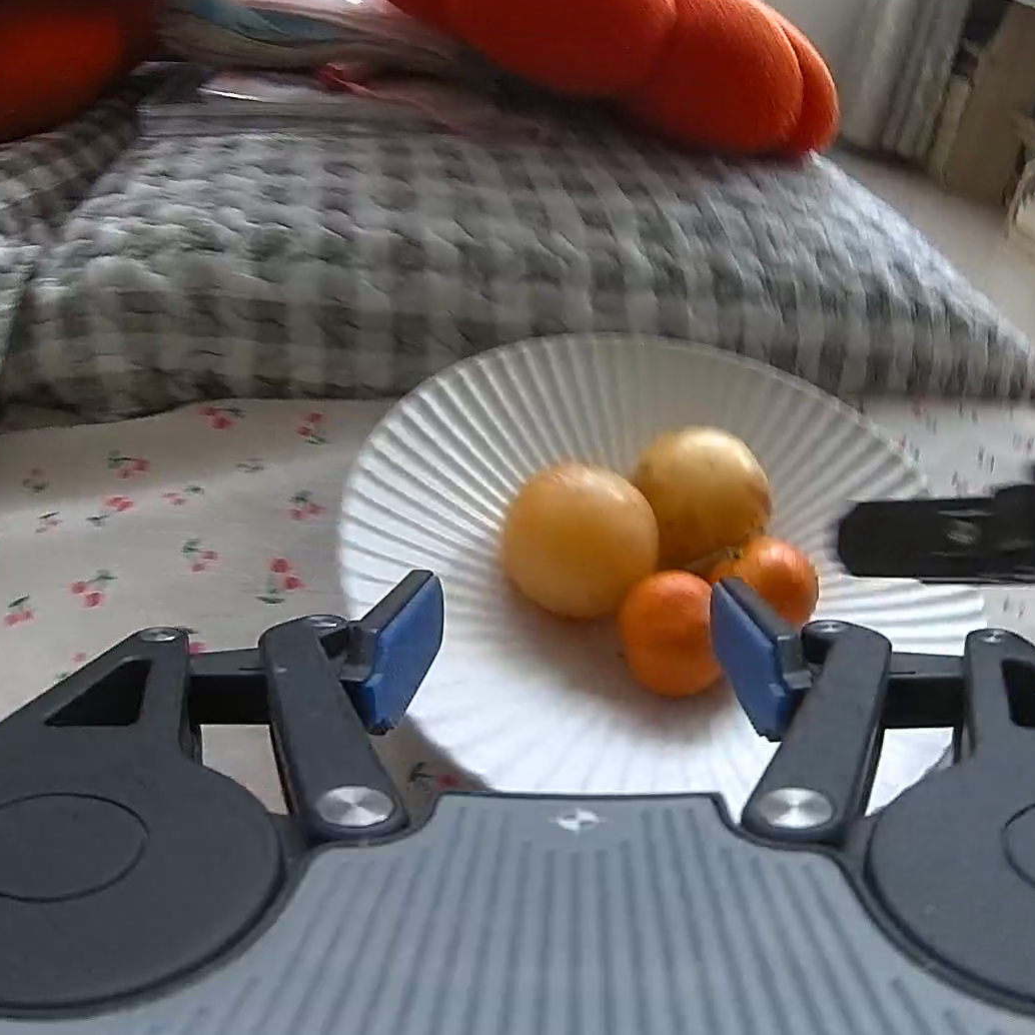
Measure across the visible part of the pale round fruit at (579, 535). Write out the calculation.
Physical span ≈ 4.8 cm
Edge pixels: (522, 593), (631, 484)
Span in the image = √((631 - 522)² + (593 - 484)²) = 154 px
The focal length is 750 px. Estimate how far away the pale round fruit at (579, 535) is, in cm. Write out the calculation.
Distance = focal length × physical span / span in the image = 750 × 4.8 / 154 = 23.4 cm
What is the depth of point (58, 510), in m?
0.239
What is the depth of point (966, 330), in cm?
39.2
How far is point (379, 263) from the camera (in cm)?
30.7
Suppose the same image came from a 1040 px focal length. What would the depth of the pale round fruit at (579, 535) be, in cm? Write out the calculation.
Distance = focal length × physical span / span in the image = 1040 × 4.8 / 154 = 32.4 cm
